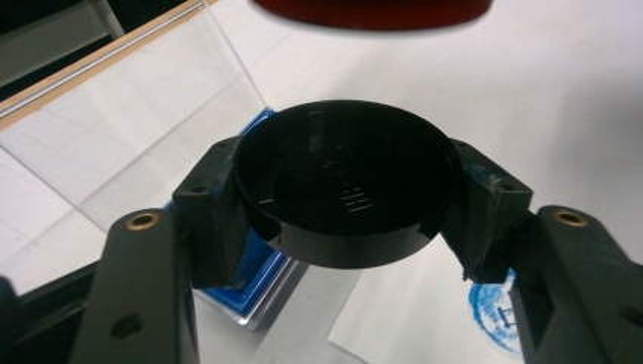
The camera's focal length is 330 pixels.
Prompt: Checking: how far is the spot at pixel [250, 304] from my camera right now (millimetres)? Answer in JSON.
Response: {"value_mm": 157}

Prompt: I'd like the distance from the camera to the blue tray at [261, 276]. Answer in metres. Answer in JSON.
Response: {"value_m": 0.166}

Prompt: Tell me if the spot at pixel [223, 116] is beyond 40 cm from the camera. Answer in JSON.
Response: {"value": false}

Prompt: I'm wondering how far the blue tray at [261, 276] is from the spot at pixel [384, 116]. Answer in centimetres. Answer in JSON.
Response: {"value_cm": 10.6}

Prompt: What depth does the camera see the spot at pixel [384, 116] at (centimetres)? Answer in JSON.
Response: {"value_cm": 10.1}

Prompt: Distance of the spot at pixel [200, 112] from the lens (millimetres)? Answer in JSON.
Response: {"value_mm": 287}

